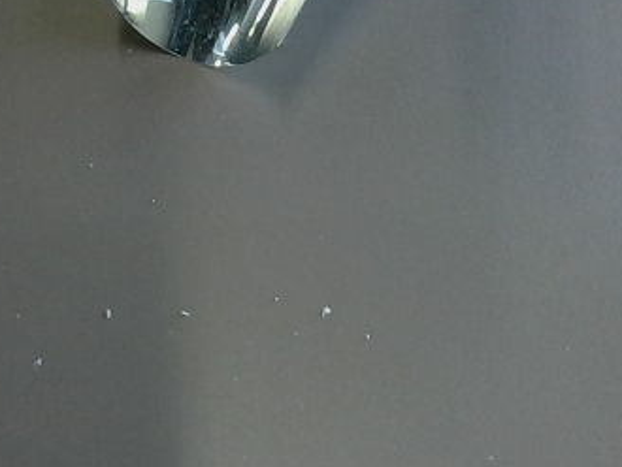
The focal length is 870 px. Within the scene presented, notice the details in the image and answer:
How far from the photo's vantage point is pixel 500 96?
12.48 inches

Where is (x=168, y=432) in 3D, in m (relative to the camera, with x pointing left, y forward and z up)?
(0.053, 0.322, -0.073)

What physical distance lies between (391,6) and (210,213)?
0.329ft

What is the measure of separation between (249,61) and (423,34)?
64 millimetres

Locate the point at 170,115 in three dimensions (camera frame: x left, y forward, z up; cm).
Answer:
(5.2, 31.8, 4.3)

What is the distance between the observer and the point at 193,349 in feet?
1.053

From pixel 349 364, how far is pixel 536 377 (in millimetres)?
67

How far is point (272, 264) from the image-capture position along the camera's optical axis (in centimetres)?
32.0

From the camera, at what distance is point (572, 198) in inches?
12.52

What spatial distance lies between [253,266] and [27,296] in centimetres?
8.5

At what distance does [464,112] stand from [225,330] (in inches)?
4.66

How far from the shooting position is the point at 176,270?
1.050 feet

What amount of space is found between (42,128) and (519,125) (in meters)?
0.175

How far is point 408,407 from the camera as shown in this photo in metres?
0.321

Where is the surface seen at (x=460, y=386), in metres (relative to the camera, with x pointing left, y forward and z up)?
(-0.054, 0.321, -0.056)

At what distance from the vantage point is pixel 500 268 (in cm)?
31.9

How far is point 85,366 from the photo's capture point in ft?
1.055

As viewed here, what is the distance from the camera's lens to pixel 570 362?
0.320m
